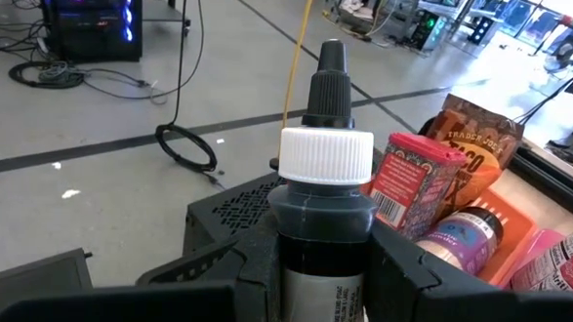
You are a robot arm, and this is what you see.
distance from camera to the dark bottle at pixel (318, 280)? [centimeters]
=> 8.2 centimeters.
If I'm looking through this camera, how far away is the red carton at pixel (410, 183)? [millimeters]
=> 230 millimeters.
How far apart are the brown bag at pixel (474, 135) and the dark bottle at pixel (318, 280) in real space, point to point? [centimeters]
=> 25.3 centimeters.
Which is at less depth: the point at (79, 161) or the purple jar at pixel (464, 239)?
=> The purple jar at pixel (464, 239).
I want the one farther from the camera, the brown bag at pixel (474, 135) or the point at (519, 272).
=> The brown bag at pixel (474, 135).
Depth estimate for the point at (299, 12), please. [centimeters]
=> 417.2 centimeters.
